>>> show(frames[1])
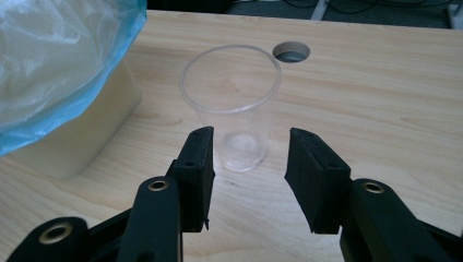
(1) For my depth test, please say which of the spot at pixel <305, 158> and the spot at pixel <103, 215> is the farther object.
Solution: The spot at pixel <103, 215> sits farther back.
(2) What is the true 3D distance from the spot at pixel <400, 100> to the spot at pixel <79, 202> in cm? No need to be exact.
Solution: Roughly 34 cm.
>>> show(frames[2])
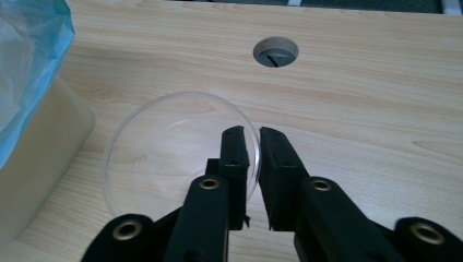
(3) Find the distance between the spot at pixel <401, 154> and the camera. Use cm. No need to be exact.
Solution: Maybe 19 cm.
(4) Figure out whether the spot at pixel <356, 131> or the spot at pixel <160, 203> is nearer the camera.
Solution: That's the spot at pixel <160, 203>.
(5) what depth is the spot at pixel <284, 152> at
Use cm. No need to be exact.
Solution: The camera is 8 cm from the spot at pixel <284, 152>.
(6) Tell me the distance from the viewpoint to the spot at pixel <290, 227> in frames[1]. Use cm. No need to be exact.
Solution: It's about 19 cm away.
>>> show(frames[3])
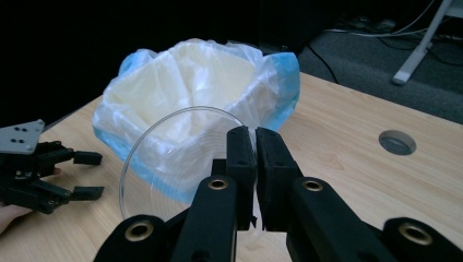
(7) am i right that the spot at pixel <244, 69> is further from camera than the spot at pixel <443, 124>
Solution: No.
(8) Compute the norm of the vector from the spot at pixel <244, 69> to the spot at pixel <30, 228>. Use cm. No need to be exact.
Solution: Around 38 cm, point to point.
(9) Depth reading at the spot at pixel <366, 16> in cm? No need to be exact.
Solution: I'd estimate 184 cm.
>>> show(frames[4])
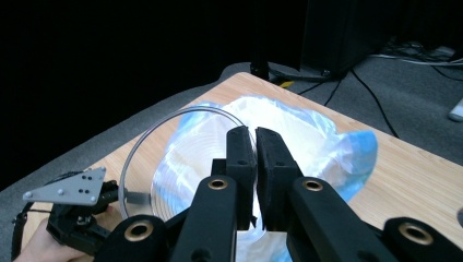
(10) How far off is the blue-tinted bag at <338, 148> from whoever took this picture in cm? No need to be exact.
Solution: It's about 24 cm away.
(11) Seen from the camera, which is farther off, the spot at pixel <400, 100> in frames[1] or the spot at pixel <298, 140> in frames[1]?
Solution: The spot at pixel <400, 100> in frames[1] lies farther out.
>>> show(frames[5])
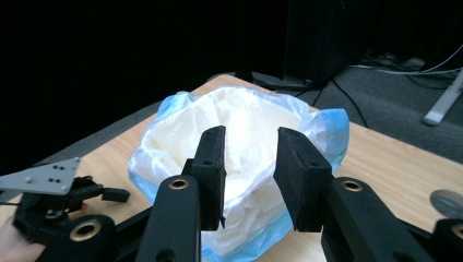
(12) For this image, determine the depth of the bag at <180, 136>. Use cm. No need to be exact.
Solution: Close to 32 cm.
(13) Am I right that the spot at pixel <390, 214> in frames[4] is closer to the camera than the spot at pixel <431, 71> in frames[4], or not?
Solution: Yes.
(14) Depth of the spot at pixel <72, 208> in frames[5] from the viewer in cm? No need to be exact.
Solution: 36 cm, roughly.
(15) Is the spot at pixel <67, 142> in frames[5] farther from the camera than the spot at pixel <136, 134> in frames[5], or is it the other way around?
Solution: The spot at pixel <67, 142> in frames[5].
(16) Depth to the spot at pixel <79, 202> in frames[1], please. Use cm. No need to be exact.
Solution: It's 22 cm away.
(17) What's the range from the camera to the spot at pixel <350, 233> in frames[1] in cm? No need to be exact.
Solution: Looks like 7 cm.
